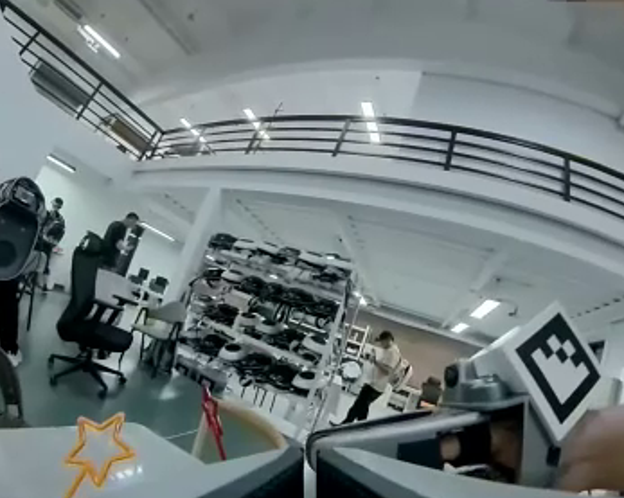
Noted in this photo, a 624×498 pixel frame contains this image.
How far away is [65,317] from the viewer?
154.3 centimetres

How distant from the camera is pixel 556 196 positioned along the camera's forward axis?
7.685 ft

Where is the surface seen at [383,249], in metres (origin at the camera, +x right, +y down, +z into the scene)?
(1.109, -0.022, 4.178)

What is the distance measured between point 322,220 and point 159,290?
16.759 feet

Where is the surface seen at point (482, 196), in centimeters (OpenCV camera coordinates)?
(153.9, -53.5, 229.8)

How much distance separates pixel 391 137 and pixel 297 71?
7.912 feet

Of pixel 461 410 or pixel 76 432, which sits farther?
pixel 76 432

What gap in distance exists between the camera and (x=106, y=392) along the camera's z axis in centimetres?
160.3

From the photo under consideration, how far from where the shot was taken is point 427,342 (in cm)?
604.8

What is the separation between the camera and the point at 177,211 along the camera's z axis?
18.046 ft

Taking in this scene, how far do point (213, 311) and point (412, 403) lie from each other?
545.5 centimetres

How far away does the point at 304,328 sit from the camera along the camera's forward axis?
2685mm

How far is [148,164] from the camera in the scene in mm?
4289

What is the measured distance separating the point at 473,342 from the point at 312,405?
516.3 centimetres

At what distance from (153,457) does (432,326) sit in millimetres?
6505

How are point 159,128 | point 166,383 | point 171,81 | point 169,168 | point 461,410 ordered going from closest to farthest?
1. point 461,410
2. point 166,383
3. point 169,168
4. point 159,128
5. point 171,81

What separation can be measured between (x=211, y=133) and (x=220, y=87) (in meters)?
1.64

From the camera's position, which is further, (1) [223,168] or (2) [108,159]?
(2) [108,159]

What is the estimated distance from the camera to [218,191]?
3.48 meters

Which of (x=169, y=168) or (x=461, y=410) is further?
(x=169, y=168)

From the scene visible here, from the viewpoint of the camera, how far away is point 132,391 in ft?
6.01

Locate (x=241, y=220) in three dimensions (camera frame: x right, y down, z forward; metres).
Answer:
(-1.253, -0.540, 4.905)

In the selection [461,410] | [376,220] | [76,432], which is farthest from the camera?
[376,220]
